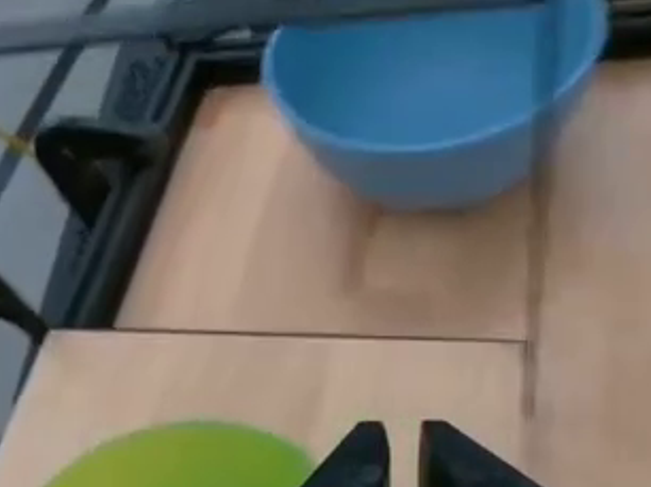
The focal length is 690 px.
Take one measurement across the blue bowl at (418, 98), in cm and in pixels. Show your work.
True size ≈ 13.3 cm
Edges: (264, 81), (586, 81)
Size in pixels = 586 - 264 = 322 px
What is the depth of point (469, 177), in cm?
28.9
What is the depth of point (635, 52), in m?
0.37
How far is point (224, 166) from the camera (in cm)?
38.4
